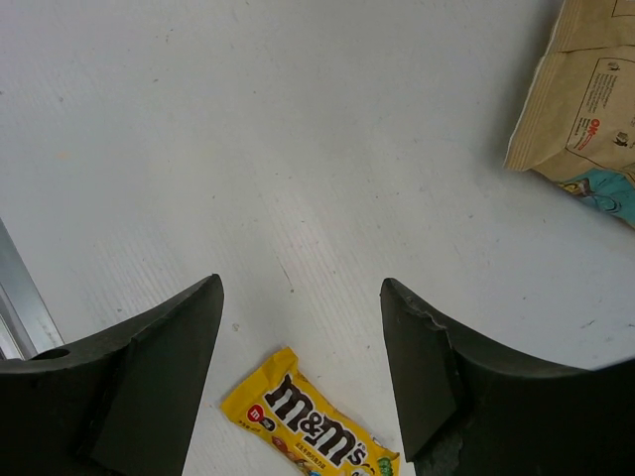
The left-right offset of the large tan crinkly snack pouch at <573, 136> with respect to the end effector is 18.0 cm to the right.
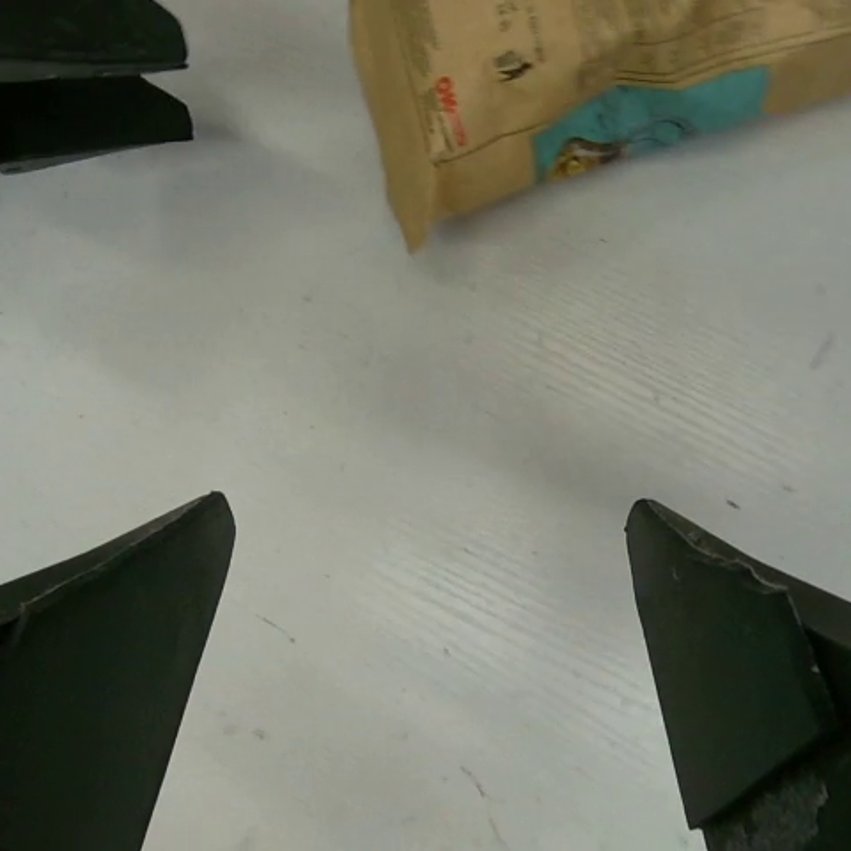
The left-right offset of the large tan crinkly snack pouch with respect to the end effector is 1.8 cm to the right.
